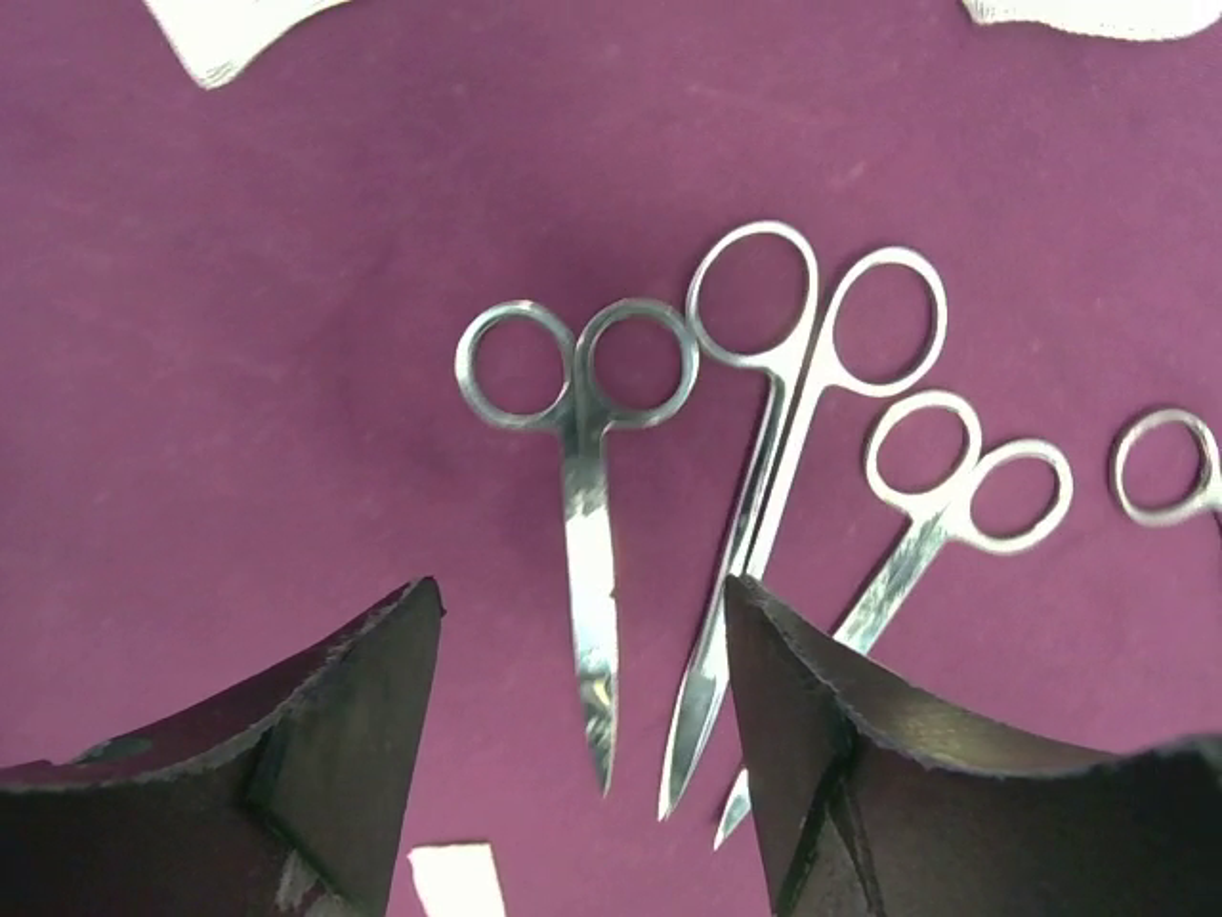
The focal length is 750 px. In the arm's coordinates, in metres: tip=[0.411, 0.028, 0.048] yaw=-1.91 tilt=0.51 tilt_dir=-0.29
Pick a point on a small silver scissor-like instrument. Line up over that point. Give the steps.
Small silver scissor-like instrument: pixel (940, 511)
Going straight down, the gripper lands at: (591, 521)
Gap right in the image ≈ 0.082 m
Gap up in the image ≈ 0.004 m
Image right, in the arm's axes = (cos(yaw), sin(yaw)) = (cos(-1.91), sin(-1.91)) = (-0.333, -0.943)
Image up, in the arm's axes = (-sin(yaw), cos(yaw)) = (0.943, -0.333)
Move = gap right × image right + gap up × image up = 0.082 × (-0.333, -0.943) + 0.004 × (0.943, -0.333) = (-0.024, -0.079) m
Target = tip + move = (0.411, 0.028) + (-0.024, -0.079) = (0.387, -0.051) m
Length of the move = √((-0.024)² + (-0.079)²) = 0.083 m
Lined up before moving (within 0.02 m)? 0.083 ≥ 0.02, so no
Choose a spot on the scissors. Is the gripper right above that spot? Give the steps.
Scissors: pixel (583, 411)
Going straight down, the gripper lands at: (591, 521)
Gap right in the image ≈ -0.002 m
Gap up in the image ≈ 0.027 m
Image right, in the arm's axes = (cos(yaw), sin(yaw)) = (cos(-1.91), sin(-1.91)) = (-0.333, -0.943)
Image up, in the arm's axes = (-sin(yaw), cos(yaw)) = (0.943, -0.333)
Move = gap right × image right + gap up × image up = -0.002 × (-0.333, -0.943) + 0.027 × (0.943, -0.333) = (0.026, -0.007) m
Target = tip + move = (0.411, 0.028) + (0.026, -0.007) = (0.437, 0.021) m
Length of the move = √(0.026² + (-0.007)²) = 0.027 m
Lined up (within 0.02 m)? 0.027 ≥ 0.02, so no
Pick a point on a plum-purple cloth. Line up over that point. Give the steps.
Plum-purple cloth: pixel (249, 268)
Going straight down, the gripper lands at: (591, 521)
Gap right in the image ≈ -0.075 m
Gap up in the image ≈ 0.058 m
Image right, in the arm's axes = (cos(yaw), sin(yaw)) = (cos(-1.91), sin(-1.91)) = (-0.333, -0.943)
Image up, in the arm's axes = (-sin(yaw), cos(yaw)) = (0.943, -0.333)
Move = gap right × image right + gap up × image up = -0.075 × (-0.333, -0.943) + 0.058 × (0.943, -0.333) = (0.080, 0.051) m
Target = tip + move = (0.411, 0.028) + (0.080, 0.051) = (0.491, 0.079) m
Length of the move = √(0.080² + 0.051²) = 0.095 m
Lined up before moving (within 0.02 m)? 0.095 ≥ 0.02, so no
